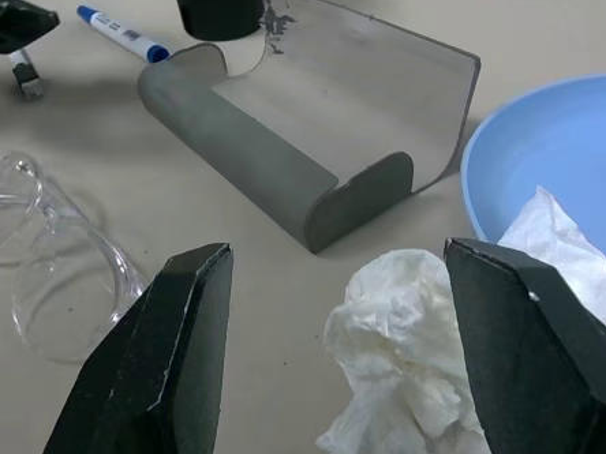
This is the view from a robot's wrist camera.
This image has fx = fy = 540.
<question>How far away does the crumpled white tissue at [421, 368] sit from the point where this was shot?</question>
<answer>12.0 cm.</answer>
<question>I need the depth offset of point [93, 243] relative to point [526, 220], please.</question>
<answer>6.6 cm.</answer>
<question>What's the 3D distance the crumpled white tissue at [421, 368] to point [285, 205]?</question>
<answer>10.4 cm.</answer>
